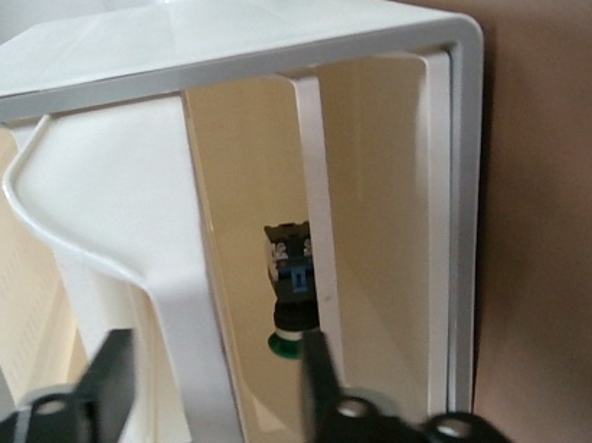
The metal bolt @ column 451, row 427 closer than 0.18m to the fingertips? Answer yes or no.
yes

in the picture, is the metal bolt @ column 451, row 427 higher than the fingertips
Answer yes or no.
no

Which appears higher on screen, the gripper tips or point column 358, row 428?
the gripper tips

